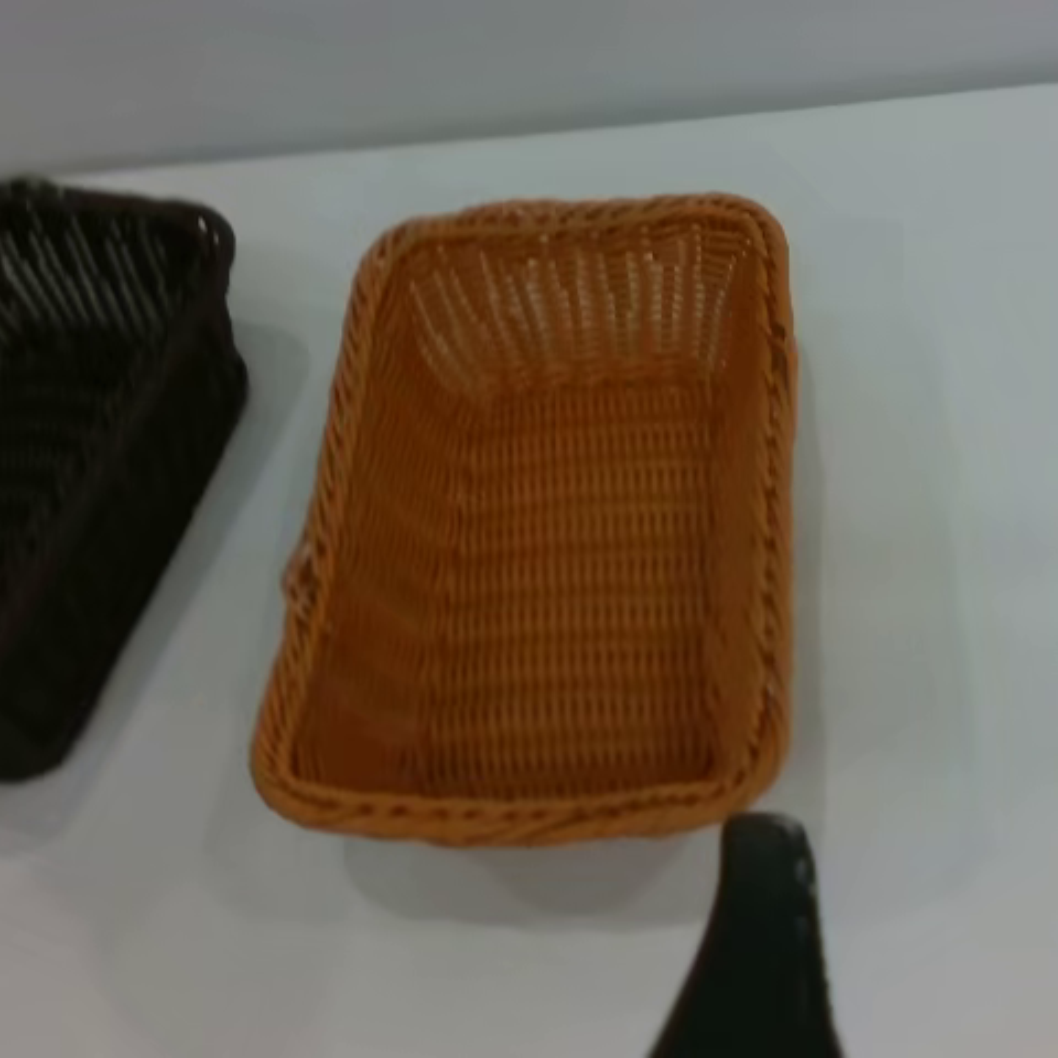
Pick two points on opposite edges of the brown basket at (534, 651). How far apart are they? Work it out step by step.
Physical size: about 19.5 cm
Edges: (309, 515), (790, 523)
Size in the image = sqrt((790 - 309)^2 + (523 - 515)^2) = 481 px
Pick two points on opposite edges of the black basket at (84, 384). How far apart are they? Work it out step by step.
Physical size: about 27.1 cm
Edges: (83, 192), (83, 721)
Size in the image = 721 - 192 = 529 px
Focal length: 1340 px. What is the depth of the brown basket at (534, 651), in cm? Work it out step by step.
Distance from the camera = focal length * physical size / size in the image = 1340 * 19.5 / 481 = 54.3 cm
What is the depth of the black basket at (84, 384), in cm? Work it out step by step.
Distance from the camera = focal length * physical size / size in the image = 1340 * 27.1 / 529 = 68.6 cm
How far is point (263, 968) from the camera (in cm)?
53.7
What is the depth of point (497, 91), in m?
0.806
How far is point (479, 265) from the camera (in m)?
0.632
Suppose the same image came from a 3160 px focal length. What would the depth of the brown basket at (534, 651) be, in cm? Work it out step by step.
Distance from the camera = focal length * physical size / size in the image = 3160 * 19.5 / 481 = 128.1 cm
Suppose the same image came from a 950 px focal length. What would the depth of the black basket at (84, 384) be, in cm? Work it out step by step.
Distance from the camera = focal length * physical size / size in the image = 950 * 27.1 / 529 = 48.7 cm
